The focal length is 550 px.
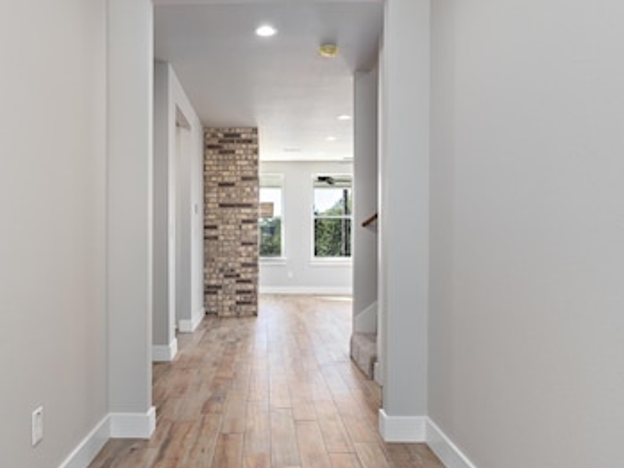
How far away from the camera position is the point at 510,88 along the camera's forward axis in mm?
1900

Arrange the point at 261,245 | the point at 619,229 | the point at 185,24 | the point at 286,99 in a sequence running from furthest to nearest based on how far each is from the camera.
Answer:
the point at 261,245
the point at 286,99
the point at 185,24
the point at 619,229

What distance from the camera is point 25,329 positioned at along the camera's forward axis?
5.44 feet

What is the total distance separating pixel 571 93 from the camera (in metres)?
1.54

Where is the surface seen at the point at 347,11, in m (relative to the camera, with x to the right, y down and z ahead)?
(0.21, -1.40, 3.56)

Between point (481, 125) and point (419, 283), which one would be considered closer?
point (481, 125)

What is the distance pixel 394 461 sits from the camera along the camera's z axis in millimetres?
2456

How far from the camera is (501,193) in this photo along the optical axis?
1.95 metres

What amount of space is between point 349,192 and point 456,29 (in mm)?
7988

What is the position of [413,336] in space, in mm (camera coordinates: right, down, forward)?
(478, 500, 2705)

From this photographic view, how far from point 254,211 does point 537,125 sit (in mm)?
5656

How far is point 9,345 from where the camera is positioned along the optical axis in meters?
1.54

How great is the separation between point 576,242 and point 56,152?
171cm

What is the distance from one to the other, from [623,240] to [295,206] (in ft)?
29.8

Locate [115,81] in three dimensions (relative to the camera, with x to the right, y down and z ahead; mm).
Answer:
(-977, -755, 2621)

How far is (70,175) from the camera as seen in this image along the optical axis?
2.09 metres

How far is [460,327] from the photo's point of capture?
2.30m

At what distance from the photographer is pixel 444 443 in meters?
2.45

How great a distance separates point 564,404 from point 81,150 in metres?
1.95

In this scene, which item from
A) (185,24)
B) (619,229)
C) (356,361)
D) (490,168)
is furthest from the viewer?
(356,361)

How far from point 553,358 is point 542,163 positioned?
551mm

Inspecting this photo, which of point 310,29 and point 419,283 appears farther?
point 310,29

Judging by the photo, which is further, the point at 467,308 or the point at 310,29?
the point at 310,29
